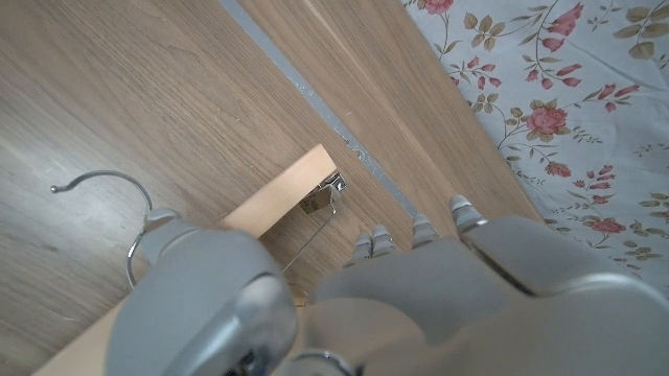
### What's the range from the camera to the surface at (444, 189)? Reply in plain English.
The depth is 16.6 inches.

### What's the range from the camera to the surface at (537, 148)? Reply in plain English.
The depth is 18.8 inches.

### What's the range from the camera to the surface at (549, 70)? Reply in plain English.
The depth is 14.8 inches.

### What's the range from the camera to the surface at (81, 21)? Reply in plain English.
The depth is 8.6 inches.

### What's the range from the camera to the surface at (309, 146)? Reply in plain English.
The depth is 12.3 inches.

